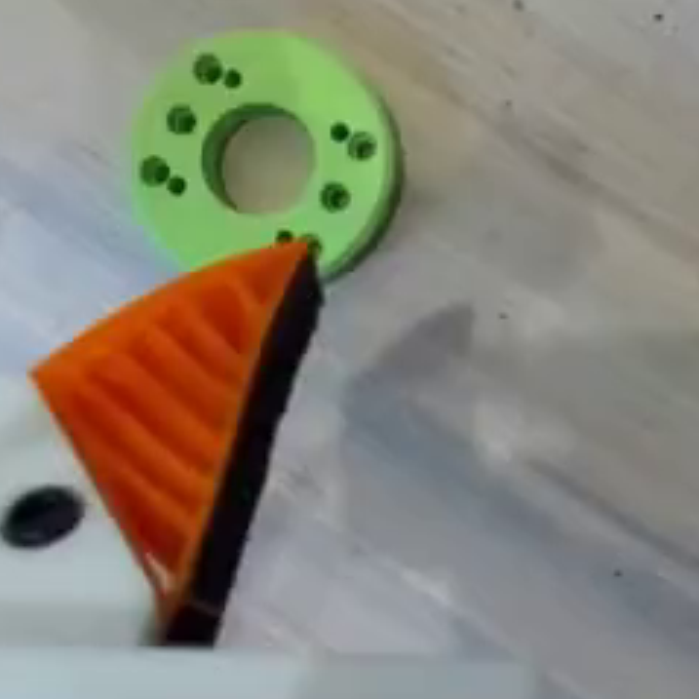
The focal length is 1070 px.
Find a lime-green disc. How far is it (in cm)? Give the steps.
Location: (244, 77)
Opposite edges: (134, 145), (399, 161)
Size in pixels = √((399 - 134)² + (161 - 145)²) = 265 px
Actual size ≈ 8.9 cm
Depth = focal length × actual size / size in pixels = 1070 × 8.9 / 265 = 35.9 cm
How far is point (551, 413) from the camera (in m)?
0.371
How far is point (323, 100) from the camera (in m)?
0.359
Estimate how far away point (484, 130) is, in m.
0.378
